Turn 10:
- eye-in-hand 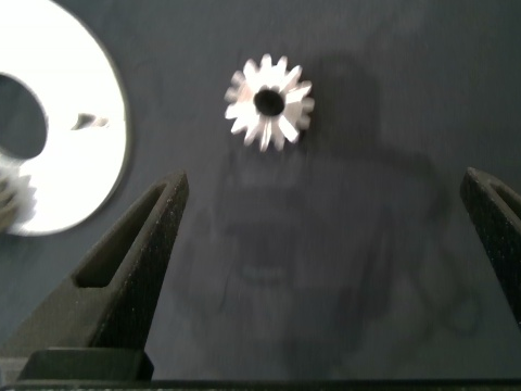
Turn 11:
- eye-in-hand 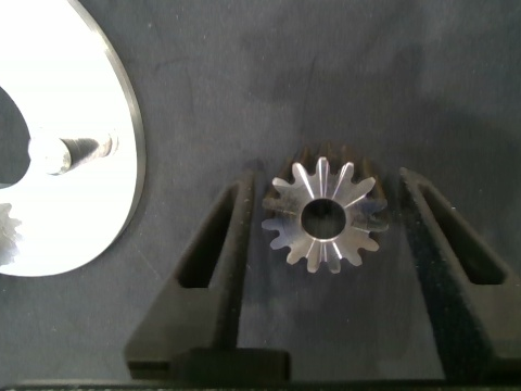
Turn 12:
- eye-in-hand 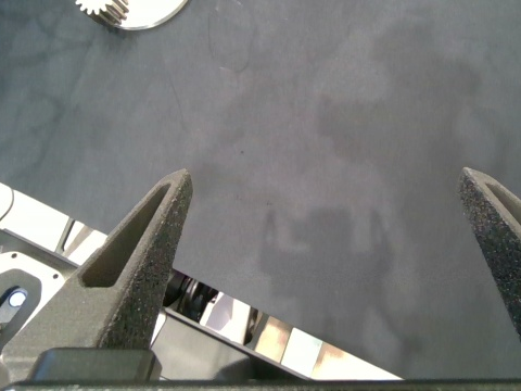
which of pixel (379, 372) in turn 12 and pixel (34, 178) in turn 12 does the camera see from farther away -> pixel (34, 178) in turn 12
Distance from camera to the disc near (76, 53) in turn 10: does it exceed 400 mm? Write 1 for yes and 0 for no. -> 0
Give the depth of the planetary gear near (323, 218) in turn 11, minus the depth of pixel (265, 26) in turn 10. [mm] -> -57
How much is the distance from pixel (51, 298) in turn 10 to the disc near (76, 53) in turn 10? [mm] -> 163
